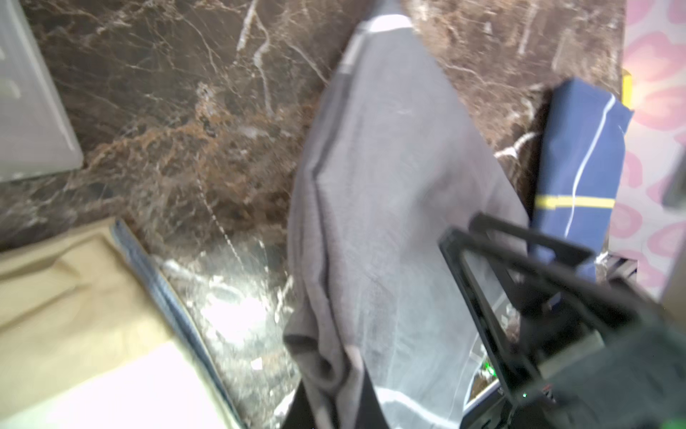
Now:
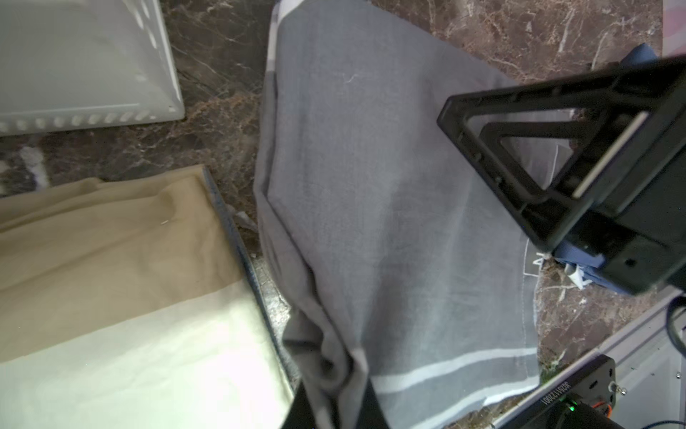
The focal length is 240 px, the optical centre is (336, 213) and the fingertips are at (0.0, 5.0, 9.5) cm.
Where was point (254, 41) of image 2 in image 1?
[165, 66]
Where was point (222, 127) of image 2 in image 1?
[134, 171]
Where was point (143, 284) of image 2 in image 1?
[48, 366]
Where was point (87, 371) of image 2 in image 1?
out of view
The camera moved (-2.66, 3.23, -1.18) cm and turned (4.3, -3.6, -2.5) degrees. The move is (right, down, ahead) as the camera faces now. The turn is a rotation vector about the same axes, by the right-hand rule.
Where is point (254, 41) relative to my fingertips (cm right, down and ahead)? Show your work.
Same point in image 1: (165, 66)
Lens distortion: small
Corrected for the turn = (165, 66) rotated by (-4.3, 3.6, 2.5) degrees = (199, 89)
Shift in x = 199 - 254 = -55 px
Pixels from centre = 199 - 336 = -137 px
Depth = (focal length * move right - pixels from centre * move ahead) / shift = (240 * (-2.66) - (-137) * (-1.18)) / (-55) = (-638.4 - 161.66) / (-55) = -800.06 / (-55) = 14.5 cm
Right of the camera: about -4.9 cm
Down from the camera: about -9.7 cm
From the fingertips = (right, down, depth) - fingertips = (-4.9, -9.7, 14.5) - (0.0, 5.0, 9.5) = (-4.9, -14.7, 5.0) cm
Between the fingers? no
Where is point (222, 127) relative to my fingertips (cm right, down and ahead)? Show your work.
Same point in image 1: (134, 171)
Lens distortion: small
Corrected for the turn = (134, 171) rotated by (-4.3, 3.6, 2.5) degrees = (162, 183)
Shift in x = 162 - 222 = -60 px
Pixels from centre = 162 - 336 = -174 px
Depth = (focal length * move right - pixels from centre * move ahead) / shift = (240 * (-2.66) - (-174) * (-1.18)) / (-60) = (-638.4 - 205.32) / (-60) = -843.72 / (-60) = 14.1 cm
Right of the camera: about -6.7 cm
Down from the camera: about -4.7 cm
From the fingertips = (right, down, depth) - fingertips = (-6.7, -4.7, 14.1) - (0.0, 5.0, 9.5) = (-6.7, -9.7, 4.6) cm
Between the fingers? no
